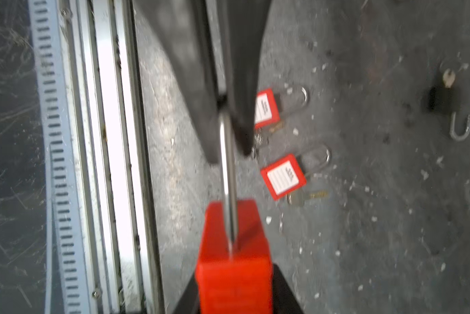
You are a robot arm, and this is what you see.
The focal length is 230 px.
Is the metal rail at <109, 115> closer to the camera or farther from it than the red padlock at <232, 277>? Farther
Is the brass key at <305, 197> to the left or right of the metal rail at <109, 115> in the image? Right
relative to the camera, is the red padlock at <232, 277> farther or closer than the brass key at <305, 197>? Closer
